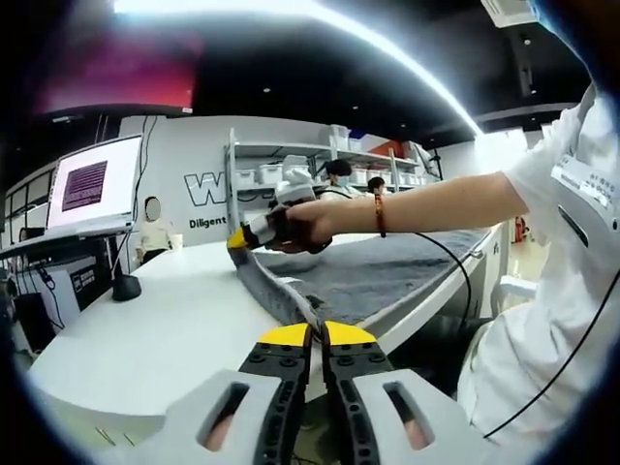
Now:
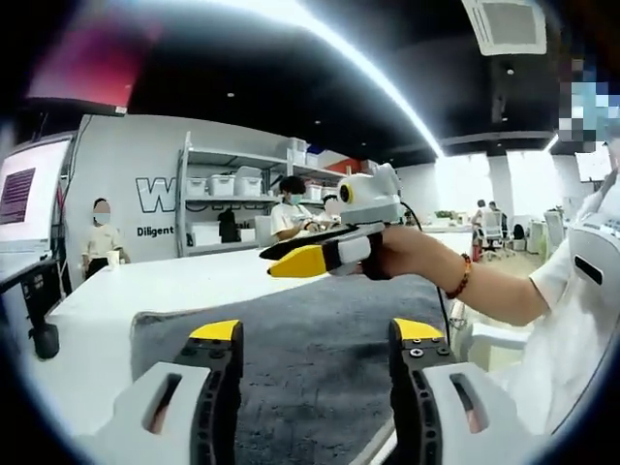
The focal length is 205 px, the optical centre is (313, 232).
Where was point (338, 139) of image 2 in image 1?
[377, 122]
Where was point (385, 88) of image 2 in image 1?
[413, 70]
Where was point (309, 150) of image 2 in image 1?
[351, 136]
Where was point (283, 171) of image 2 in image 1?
[328, 158]
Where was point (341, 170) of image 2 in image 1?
[384, 152]
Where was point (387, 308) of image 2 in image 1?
[422, 246]
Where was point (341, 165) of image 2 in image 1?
[383, 147]
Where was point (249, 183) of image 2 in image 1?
[296, 170]
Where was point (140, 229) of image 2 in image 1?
[193, 221]
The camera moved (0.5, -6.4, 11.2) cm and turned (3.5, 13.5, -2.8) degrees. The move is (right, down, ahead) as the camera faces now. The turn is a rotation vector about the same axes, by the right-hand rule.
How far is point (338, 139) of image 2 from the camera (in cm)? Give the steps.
Same point in image 1: (377, 122)
Lens distortion: too large to triangulate
Estimated depth ≈ 401.3 cm
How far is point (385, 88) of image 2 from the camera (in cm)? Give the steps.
Same point in image 1: (413, 70)
Lens distortion: too large to triangulate
Estimated depth ≈ 200.1 cm
